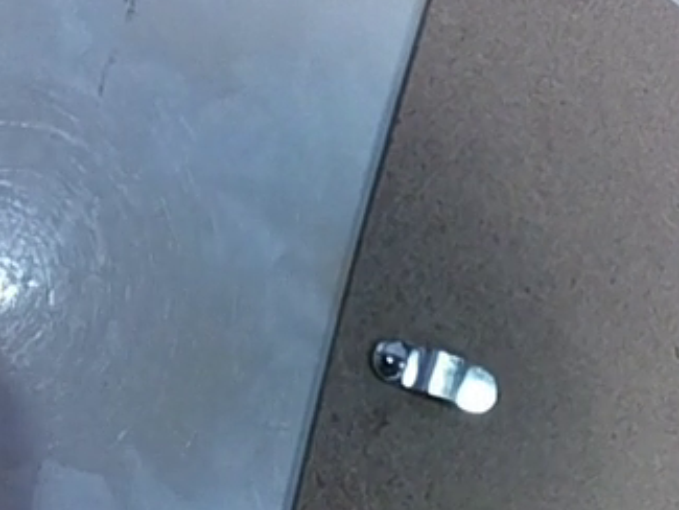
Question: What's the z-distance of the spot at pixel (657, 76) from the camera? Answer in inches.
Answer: 6.6 in from the camera.

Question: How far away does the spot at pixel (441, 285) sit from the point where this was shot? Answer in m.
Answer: The spot at pixel (441, 285) sits about 0.132 m away.

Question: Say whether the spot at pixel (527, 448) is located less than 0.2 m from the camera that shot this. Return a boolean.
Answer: True

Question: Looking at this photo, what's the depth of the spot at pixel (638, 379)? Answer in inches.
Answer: Close to 5.8 in.

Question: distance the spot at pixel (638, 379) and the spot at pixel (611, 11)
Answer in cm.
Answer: 9.0 cm

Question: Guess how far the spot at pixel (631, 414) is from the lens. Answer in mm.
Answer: About 144 mm from the camera.

